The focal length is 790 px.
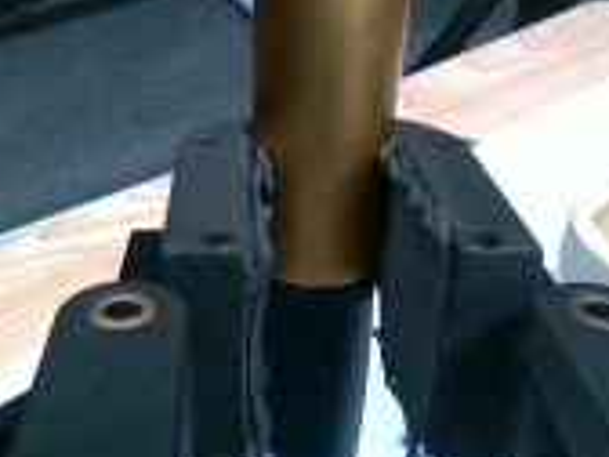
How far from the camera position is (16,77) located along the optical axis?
1.622 metres

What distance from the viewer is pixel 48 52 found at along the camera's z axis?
1.692 meters

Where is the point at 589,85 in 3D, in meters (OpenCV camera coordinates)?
(0.192, -0.098, 0.543)

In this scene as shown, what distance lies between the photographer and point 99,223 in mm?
437

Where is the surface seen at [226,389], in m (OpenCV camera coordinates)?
(-0.008, 0.015, 0.076)

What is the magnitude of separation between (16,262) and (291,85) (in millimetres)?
366

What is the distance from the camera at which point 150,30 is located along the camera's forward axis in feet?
5.783

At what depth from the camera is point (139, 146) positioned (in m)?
1.465

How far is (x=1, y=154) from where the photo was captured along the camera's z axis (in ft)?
4.728

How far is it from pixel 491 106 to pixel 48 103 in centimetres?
123.4

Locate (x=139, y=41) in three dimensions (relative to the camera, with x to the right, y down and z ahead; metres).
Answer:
(-0.373, -0.421, 1.728)

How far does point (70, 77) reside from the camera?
162.4 centimetres

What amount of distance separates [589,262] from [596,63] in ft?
1.179

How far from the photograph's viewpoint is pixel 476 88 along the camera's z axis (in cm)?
54.0

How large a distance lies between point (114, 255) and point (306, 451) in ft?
1.102

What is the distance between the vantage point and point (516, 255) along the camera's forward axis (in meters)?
0.069
